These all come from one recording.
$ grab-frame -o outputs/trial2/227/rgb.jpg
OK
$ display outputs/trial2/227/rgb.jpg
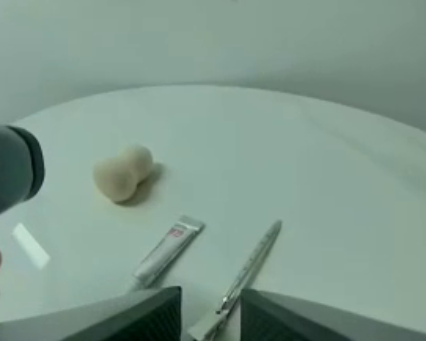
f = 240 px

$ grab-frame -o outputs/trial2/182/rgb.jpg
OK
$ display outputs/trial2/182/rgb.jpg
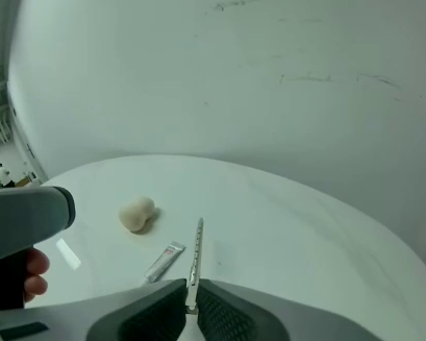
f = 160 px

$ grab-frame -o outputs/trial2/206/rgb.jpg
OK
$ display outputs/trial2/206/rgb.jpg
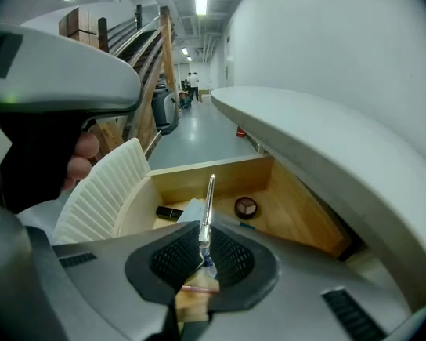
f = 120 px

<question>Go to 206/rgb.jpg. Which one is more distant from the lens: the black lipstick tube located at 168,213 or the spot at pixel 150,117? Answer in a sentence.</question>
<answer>Given the black lipstick tube located at 168,213 and the spot at pixel 150,117, the farther one from the lens is the spot at pixel 150,117.</answer>
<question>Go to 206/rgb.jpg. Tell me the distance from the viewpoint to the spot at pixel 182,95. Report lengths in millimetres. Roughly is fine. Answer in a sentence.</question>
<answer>Measured from the camera, the spot at pixel 182,95 is 3145 mm away.</answer>
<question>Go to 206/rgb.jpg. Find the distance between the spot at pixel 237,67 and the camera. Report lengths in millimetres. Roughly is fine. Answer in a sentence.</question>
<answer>Seen from the camera, the spot at pixel 237,67 lies at a depth of 1733 mm.</answer>
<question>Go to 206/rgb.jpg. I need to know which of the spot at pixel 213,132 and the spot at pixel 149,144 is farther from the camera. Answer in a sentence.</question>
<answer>Comparing the spot at pixel 149,144 and the spot at pixel 213,132, the more distant object is the spot at pixel 213,132.</answer>
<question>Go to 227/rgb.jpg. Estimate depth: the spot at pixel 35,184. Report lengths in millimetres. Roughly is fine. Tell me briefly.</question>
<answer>The spot at pixel 35,184 sits 71 mm from the camera.</answer>
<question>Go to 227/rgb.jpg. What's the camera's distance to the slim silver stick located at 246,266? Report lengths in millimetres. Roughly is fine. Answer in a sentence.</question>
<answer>Seen from the camera, the slim silver stick located at 246,266 lies at a depth of 143 mm.</answer>
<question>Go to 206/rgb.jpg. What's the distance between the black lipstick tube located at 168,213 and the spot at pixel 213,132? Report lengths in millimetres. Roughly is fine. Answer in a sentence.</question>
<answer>Going straight from the black lipstick tube located at 168,213 to the spot at pixel 213,132 covers 1902 mm.</answer>
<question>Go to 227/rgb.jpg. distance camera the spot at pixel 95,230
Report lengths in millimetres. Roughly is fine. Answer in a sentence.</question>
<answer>By my estimate, the spot at pixel 95,230 is 192 mm from the camera.</answer>
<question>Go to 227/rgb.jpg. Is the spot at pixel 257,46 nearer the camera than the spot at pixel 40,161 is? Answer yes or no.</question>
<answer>no</answer>
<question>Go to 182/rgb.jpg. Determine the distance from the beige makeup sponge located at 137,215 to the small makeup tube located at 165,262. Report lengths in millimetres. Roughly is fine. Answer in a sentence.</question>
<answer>The distance separating the beige makeup sponge located at 137,215 and the small makeup tube located at 165,262 is roughly 76 mm.</answer>
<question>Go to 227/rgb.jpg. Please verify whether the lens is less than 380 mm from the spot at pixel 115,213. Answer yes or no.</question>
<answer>yes</answer>
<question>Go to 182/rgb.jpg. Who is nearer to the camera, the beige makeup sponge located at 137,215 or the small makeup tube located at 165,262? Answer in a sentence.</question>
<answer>Looking at the beige makeup sponge located at 137,215 and the small makeup tube located at 165,262, the camera sits closer to the small makeup tube.</answer>
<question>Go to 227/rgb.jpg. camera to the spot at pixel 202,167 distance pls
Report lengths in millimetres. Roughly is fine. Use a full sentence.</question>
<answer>The distance from the camera to the spot at pixel 202,167 comes out to 227 mm.</answer>
